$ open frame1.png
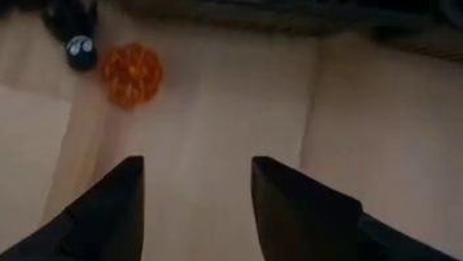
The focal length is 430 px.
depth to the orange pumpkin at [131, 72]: 161 mm
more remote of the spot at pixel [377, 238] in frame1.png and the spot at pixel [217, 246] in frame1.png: the spot at pixel [217, 246] in frame1.png
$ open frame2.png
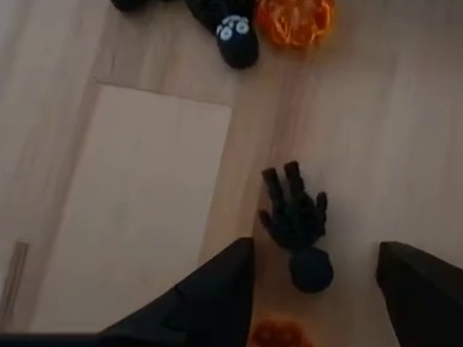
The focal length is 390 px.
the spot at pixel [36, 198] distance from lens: 125 mm
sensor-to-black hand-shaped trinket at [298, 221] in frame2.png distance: 103 mm
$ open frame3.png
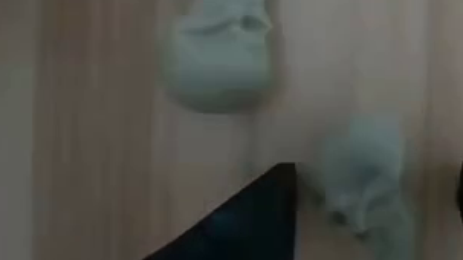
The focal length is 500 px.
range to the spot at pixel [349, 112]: 110 mm
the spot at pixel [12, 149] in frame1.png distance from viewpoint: 147 mm
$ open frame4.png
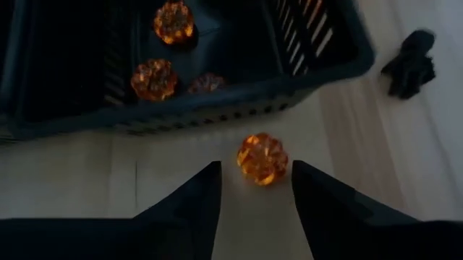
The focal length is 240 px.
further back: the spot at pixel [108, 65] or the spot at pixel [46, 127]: the spot at pixel [108, 65]
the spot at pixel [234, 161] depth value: 118 mm
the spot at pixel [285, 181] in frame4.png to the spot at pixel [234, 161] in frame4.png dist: 27 mm
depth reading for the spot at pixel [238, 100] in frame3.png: 114 mm
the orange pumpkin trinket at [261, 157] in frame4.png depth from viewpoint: 105 mm
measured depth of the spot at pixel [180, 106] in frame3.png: 117 mm
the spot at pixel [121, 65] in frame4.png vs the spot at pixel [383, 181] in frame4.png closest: the spot at pixel [383, 181] in frame4.png
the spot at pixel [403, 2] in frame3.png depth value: 107 mm
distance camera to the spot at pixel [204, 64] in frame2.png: 124 mm
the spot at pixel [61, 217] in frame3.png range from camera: 124 mm
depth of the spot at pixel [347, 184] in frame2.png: 110 mm
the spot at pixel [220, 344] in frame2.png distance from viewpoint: 67 mm
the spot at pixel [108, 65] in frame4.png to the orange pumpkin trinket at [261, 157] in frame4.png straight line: 101 mm
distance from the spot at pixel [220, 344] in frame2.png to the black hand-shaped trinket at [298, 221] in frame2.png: 44 mm
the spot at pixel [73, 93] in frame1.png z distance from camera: 156 mm
